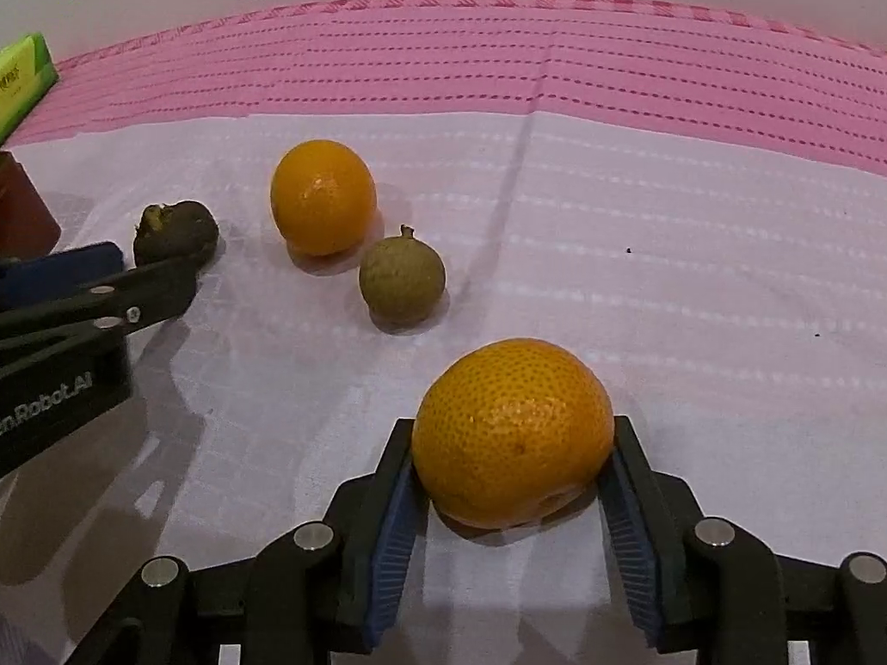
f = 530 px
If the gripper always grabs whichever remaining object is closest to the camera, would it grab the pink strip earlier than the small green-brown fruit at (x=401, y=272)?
no
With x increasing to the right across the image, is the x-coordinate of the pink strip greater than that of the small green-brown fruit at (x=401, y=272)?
yes
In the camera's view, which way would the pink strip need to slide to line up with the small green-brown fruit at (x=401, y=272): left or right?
left
